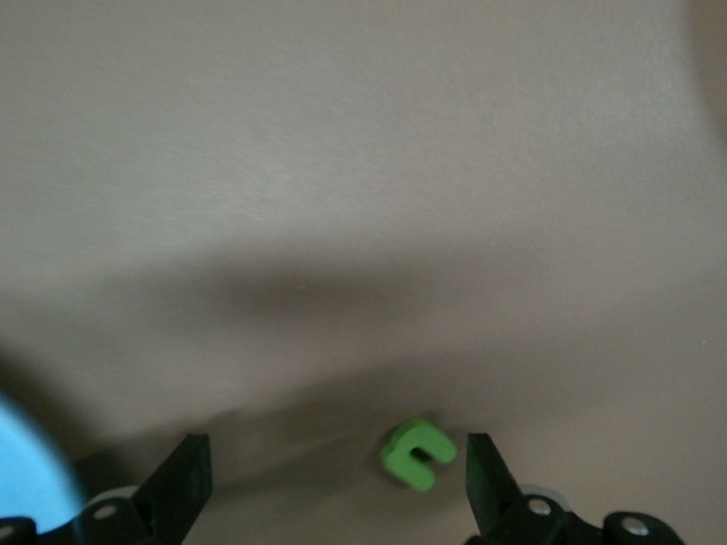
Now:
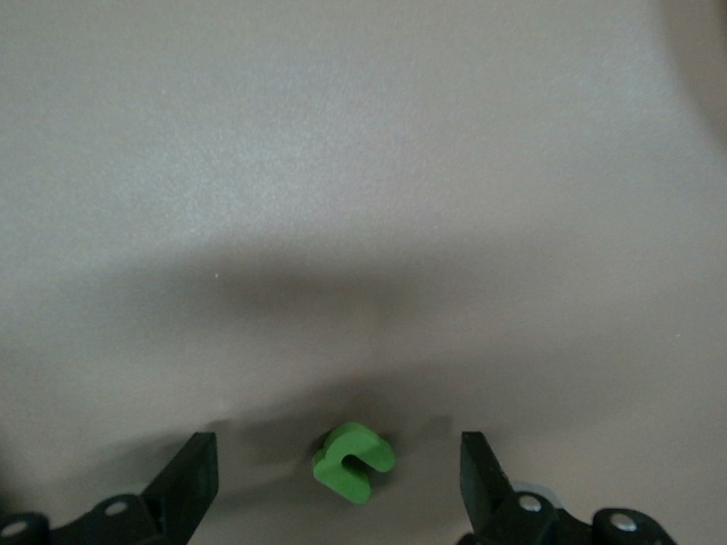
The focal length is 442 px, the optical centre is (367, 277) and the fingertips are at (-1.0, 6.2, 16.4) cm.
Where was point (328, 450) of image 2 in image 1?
[398, 443]
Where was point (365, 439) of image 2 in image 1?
[429, 434]
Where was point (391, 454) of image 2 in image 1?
[452, 447]
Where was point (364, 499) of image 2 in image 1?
[429, 486]
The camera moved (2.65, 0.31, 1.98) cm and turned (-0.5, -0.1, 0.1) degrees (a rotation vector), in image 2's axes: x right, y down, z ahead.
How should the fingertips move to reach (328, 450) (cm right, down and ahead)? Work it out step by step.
In image 1: (398, 443)
Lens distortion: small
Corrected for the turn = (398, 443) rotated by (0.5, 0.1, -0.1) degrees = (399, 439)
Parallax in x = 399 - 328 = 71 px
Pixels from centre = 399 - 367 = 32 px
Depth = (focal length * move right - pixels from centre * move ahead) / parallax = (442 * 2.65 - 32 * 1.98) / 71 = (1171.3 - 63.36) / 71 = 1107.94 / 71 = 15.6 cm
Right of the camera = (x - centre x) * depth / focal length = (328 - 367) * 15.6 / 442 = -1.4 cm
Down from the camera = (y - centre y) * depth / focal length = (450 - 277) * 15.6 / 442 = 6.1 cm
From the fingertips = (right, down, depth) - fingertips = (-1.4, 6.1, 15.6) - (-1.0, 6.2, 16.4) = (-0.4, -0.1, -0.8) cm
If I closed now, would that point be between the fingertips? yes
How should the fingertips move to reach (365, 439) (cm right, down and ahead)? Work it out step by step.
In image 1: (429, 434)
Lens distortion: small
Corrected for the turn = (429, 434) rotated by (0.5, 0.1, -0.1) degrees = (430, 430)
Parallax in x = 430 - 365 = 65 px
Pixels from centre = 430 - 367 = 63 px
Depth = (focal length * move right - pixels from centre * move ahead) / parallax = (442 * 2.65 - 63 * 1.98) / 65 = (1171.3 - 124.74) / 65 = 1046.56 / 65 = 16.1 cm
Right of the camera = (x - centre x) * depth / focal length = (365 - 367) * 16.1 / 442 = -0.1 cm
Down from the camera = (y - centre y) * depth / focal length = (439 - 277) * 16.1 / 442 = 5.9 cm
From the fingertips = (right, down, depth) - fingertips = (-0.1, 5.9, 16.1) - (-1.0, 6.2, 16.4) = (0.9, -0.3, -0.3) cm
If I closed now, would that point be between the fingertips? yes
